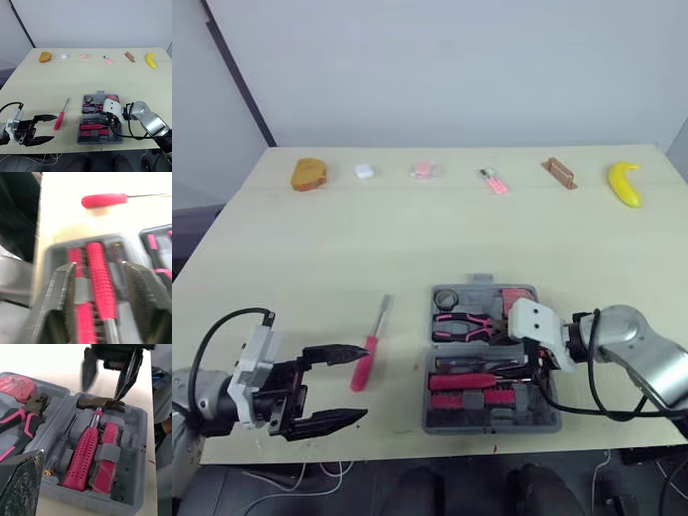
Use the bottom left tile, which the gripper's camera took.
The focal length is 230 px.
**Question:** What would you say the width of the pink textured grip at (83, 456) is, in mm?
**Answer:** Looks like 22 millimeters.

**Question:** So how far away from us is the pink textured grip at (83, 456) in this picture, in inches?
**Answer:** 9.7 inches from the camera.

